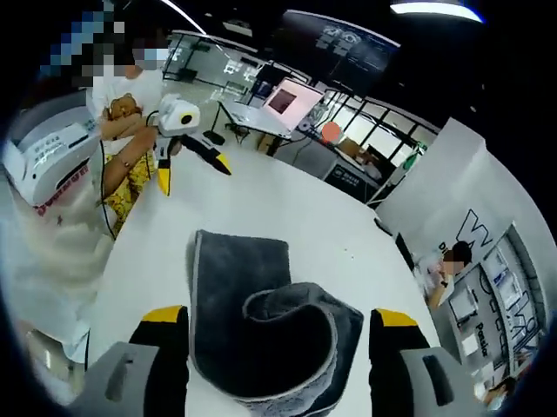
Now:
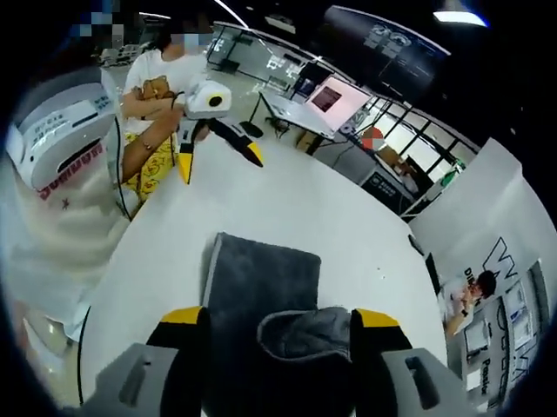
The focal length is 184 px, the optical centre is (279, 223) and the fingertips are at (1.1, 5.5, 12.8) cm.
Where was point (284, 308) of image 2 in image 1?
[263, 288]
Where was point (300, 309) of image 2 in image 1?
[277, 288]
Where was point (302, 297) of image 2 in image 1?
[277, 278]
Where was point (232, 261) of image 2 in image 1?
[213, 253]
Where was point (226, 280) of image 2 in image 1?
[210, 269]
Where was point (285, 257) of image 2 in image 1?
[258, 245]
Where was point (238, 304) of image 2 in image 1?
[223, 289]
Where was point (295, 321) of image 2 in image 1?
[273, 293]
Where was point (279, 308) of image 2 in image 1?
[259, 289]
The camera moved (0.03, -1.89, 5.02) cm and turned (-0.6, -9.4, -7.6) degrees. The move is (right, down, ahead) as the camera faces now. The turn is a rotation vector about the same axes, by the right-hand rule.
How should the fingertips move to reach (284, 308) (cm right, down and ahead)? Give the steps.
Same point in image 1: (263, 288)
Lens distortion: too large to triangulate
Depth ≈ 25.6 cm
Right of the camera ≈ 0.7 cm
Down from the camera ≈ 12.9 cm
From the fingertips = (right, down, depth) − fingertips = (0.7, 12.9, 25.6) − (1.1, 5.5, 12.8) = (-0.4, 7.4, 12.8) cm
Between the fingers? no
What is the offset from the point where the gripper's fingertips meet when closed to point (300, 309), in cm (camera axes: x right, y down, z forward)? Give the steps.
Same point in image 1: (277, 288)
Lens distortion: too large to triangulate
Depth ≈ 27.1 cm
Right of the camera ≈ 3.4 cm
Down from the camera ≈ 13.9 cm
From the fingertips = (right, down, depth) − fingertips = (3.4, 13.9, 27.1) − (1.1, 5.5, 12.8) = (2.3, 8.4, 14.3) cm
Between the fingers? no
